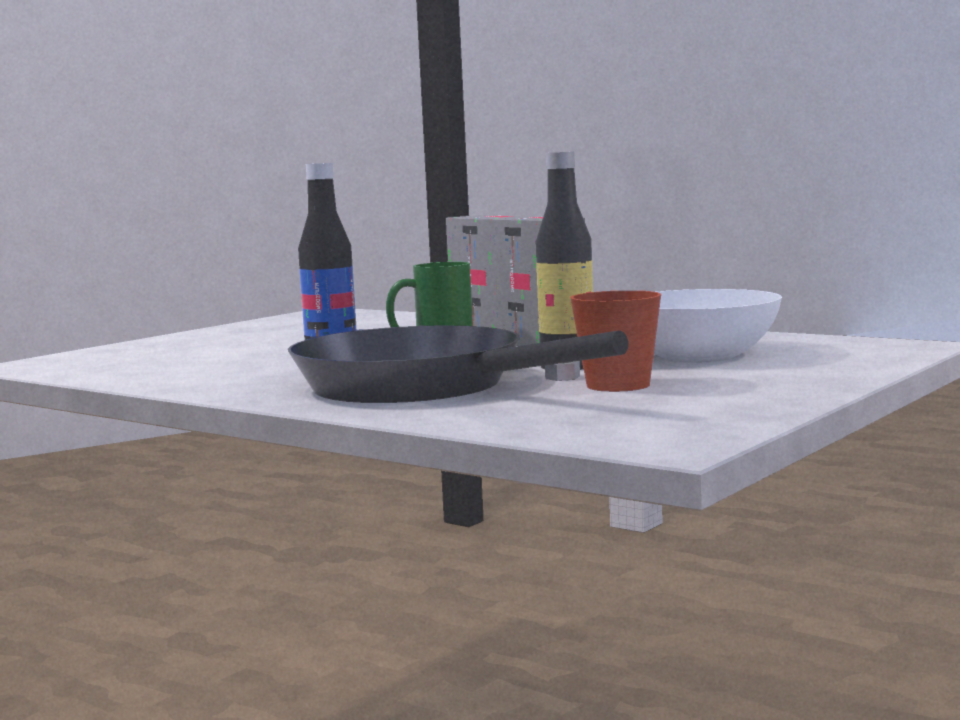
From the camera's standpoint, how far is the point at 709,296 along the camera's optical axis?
1.461m

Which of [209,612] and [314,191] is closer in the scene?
[314,191]

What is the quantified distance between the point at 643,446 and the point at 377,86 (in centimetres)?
382.4

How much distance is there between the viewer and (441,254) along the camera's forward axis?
3054mm

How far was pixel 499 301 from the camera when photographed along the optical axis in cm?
154.2

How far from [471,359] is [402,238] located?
3579mm

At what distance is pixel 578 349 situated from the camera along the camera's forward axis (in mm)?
1113

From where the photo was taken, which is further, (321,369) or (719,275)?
(719,275)

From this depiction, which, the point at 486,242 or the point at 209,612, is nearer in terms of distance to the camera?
the point at 486,242

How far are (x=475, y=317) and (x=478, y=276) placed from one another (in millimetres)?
54

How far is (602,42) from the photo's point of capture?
5.062 m

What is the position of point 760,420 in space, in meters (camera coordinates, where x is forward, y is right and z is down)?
(1.057, 0.237, 0.051)

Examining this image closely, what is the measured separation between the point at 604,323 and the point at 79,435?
3.413m

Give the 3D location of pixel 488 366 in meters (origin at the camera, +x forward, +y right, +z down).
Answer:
(1.197, 0.008, 0.006)

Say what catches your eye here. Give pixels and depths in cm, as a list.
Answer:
- pan (431,371): 119.0 cm
- nut (563,371): 128.0 cm

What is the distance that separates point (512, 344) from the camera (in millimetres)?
1252

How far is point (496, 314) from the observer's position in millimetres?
1551

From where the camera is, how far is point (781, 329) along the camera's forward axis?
18.718 feet
